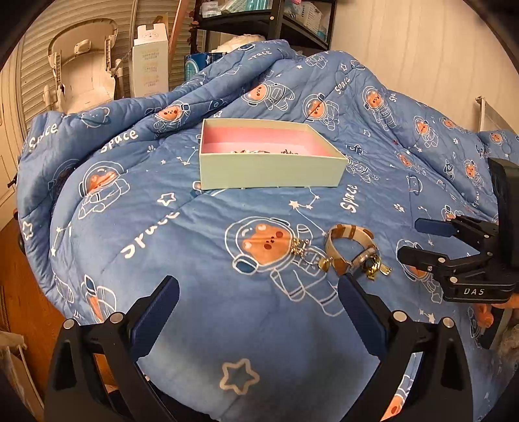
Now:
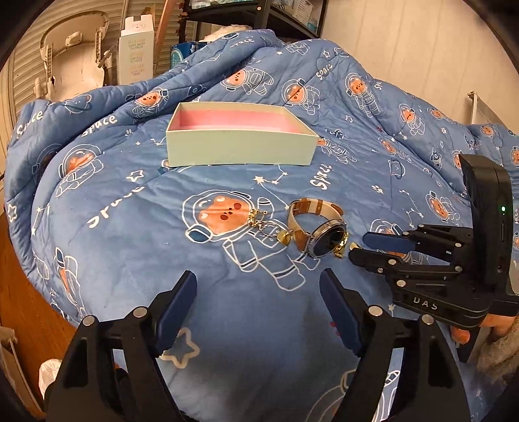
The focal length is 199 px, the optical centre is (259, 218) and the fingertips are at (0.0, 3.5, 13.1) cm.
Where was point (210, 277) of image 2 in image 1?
[261, 308]
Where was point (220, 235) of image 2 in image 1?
[266, 265]
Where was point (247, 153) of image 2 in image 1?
[280, 177]
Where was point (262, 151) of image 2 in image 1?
[295, 174]
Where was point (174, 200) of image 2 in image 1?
[214, 228]
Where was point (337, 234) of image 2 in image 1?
[371, 260]
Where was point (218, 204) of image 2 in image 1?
[260, 232]
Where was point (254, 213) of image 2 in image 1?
[296, 242]
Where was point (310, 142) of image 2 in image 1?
[340, 165]
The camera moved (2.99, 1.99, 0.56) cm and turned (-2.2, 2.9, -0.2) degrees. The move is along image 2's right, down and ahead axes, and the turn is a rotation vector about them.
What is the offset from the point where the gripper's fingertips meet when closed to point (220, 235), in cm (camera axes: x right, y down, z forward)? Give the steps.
In image 1: (266, 265)
Lens distortion: small
Without the rotation = (266, 265) rotated by (2.2, -2.9, 0.2) degrees = (256, 257)
Parallax in x = 256 - 220 = 36 px
Pixels from centre = 256 - 259 = -3 px
Depth = (focal length * move right - pixels from centre * move ahead) / parallax = (199 * 2.99 - (-3) * 0.56) / 36 = (595.01 - (-1.68)) / 36 = 596.69 / 36 = 16.6 cm
Right of the camera = (x - centre x) * depth / focal length = (220 - 259) * 16.6 / 199 = -3.3 cm
Down from the camera = (y - centre y) * depth / focal length = (235 - 218) * 16.6 / 199 = 1.4 cm
Offset = (right, down, depth) - fingertips = (-3.3, 1.4, 16.6) - (0.0, 3.5, 13.1) = (-3.3, -2.1, 3.5) cm
Would closing now pinch that exact spot? no
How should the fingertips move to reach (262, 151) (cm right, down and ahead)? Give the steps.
In image 1: (295, 174)
Lens distortion: small
Without the rotation = (295, 174) rotated by (2.2, -2.9, 0.2) degrees = (285, 166)
Parallax in x = 285 - 262 = 23 px
Pixels from centre = 285 - 259 = 26 px
Depth = (focal length * move right - pixels from centre * move ahead) / parallax = (199 * 2.99 - 26 * 0.56) / 23 = (595.01 - 14.56) / 23 = 580.45 / 23 = 25.2 cm
Right of the camera: about 0.4 cm
Down from the camera: about -8.9 cm
Offset = (right, down, depth) - fingertips = (0.4, -8.9, 25.2) - (0.0, 3.5, 13.1) = (0.4, -12.4, 12.1) cm
Would closing now pinch that exact spot? no
